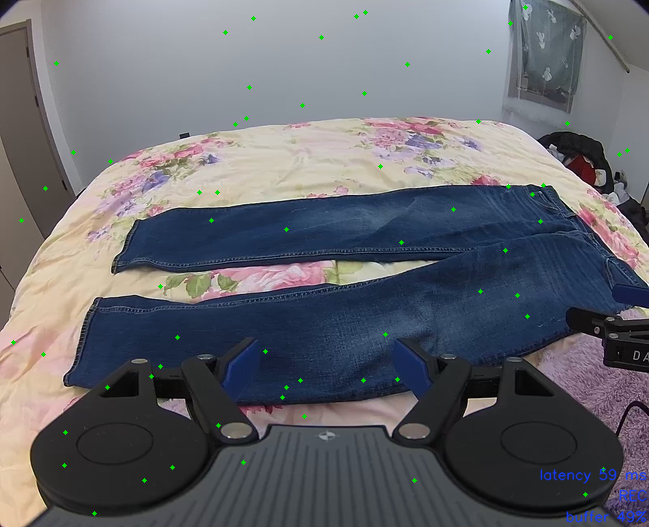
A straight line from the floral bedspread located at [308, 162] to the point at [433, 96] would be 1723 mm long.
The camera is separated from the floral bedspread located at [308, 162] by 757 mm.
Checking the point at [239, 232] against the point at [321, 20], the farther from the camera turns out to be the point at [321, 20].
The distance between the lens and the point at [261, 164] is 766 mm.
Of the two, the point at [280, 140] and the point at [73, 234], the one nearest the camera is the point at [73, 234].
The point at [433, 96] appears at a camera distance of 1871 mm.
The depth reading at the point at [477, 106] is 1905 mm.
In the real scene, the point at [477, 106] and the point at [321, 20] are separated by 1336 mm, point to point.
